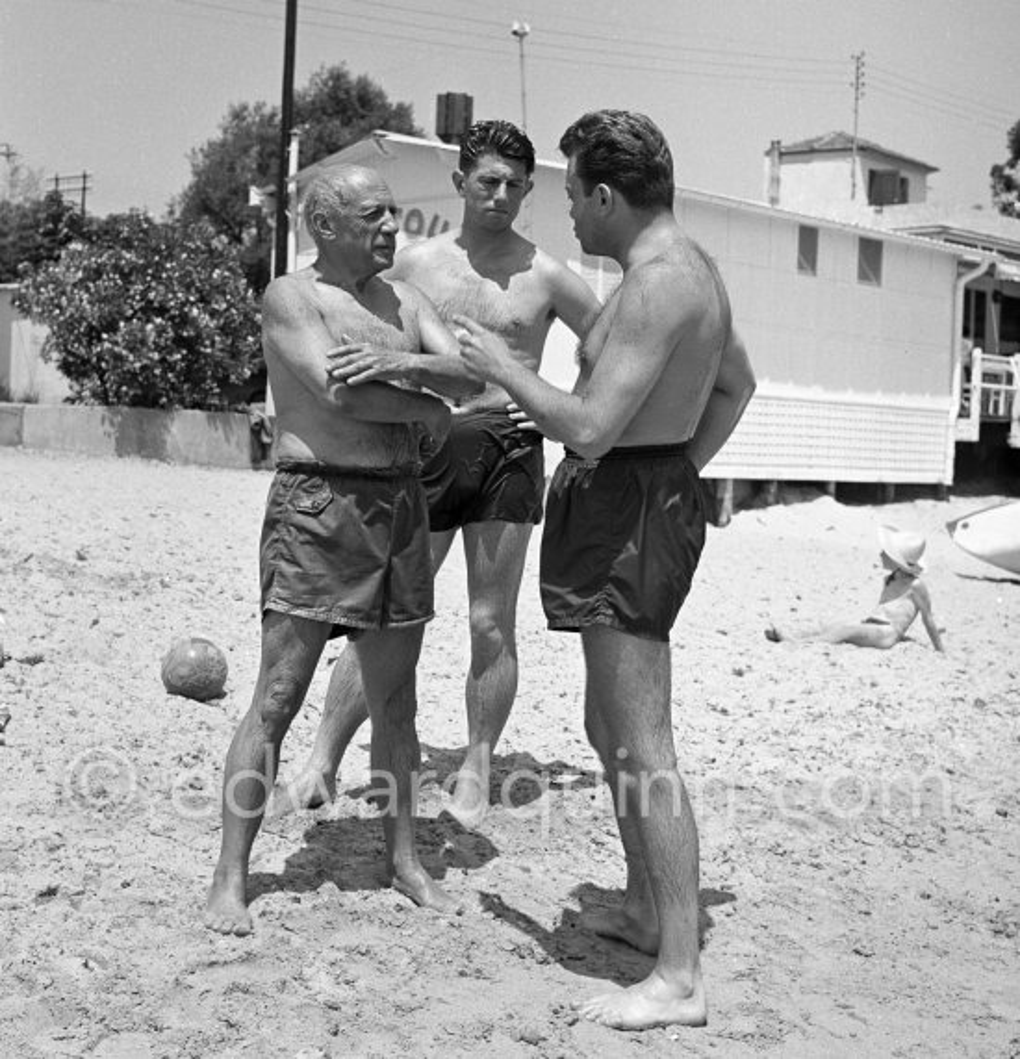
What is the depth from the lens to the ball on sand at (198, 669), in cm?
607.0
